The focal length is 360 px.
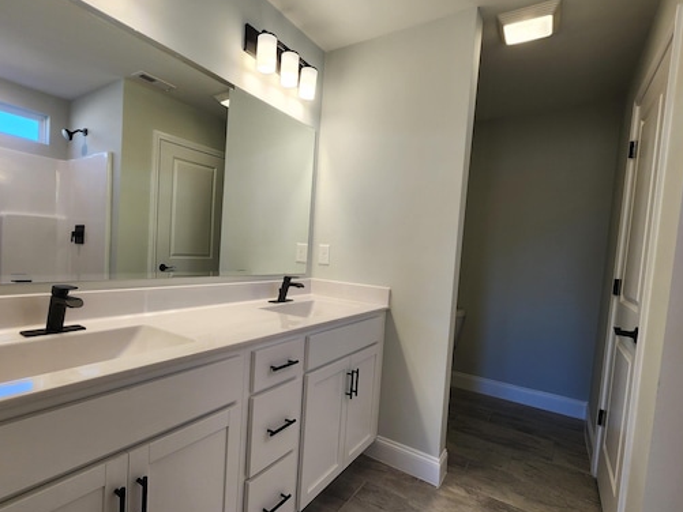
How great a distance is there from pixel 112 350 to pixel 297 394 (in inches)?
25.4

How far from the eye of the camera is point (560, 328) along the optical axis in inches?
112

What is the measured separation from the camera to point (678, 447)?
1.06 metres

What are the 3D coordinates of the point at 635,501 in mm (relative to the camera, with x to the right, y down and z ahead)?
(890, 756, 1167)

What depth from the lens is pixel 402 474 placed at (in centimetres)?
188

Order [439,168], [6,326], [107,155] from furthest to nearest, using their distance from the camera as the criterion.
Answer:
1. [439,168]
2. [107,155]
3. [6,326]

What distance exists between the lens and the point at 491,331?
3066 mm

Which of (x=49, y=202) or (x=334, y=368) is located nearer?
(x=49, y=202)

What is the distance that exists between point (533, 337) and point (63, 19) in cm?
329

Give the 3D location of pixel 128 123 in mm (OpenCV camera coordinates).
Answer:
(-773, -479, 1232)

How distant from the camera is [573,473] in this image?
6.69 ft

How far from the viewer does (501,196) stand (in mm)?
3075

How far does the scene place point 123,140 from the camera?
1206 mm

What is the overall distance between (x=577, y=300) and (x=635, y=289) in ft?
4.29

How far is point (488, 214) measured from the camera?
10.2 feet

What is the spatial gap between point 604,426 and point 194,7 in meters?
2.75

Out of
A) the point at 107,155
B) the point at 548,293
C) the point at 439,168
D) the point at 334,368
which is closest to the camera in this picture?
the point at 107,155

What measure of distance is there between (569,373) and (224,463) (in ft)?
8.91

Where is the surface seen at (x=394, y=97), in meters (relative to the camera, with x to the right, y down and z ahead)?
(0.27, -0.84, 1.98)

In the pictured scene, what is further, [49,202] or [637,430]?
[637,430]

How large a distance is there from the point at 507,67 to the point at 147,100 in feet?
6.84

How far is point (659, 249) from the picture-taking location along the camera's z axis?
1.26 m

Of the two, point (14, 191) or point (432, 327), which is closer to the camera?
point (14, 191)
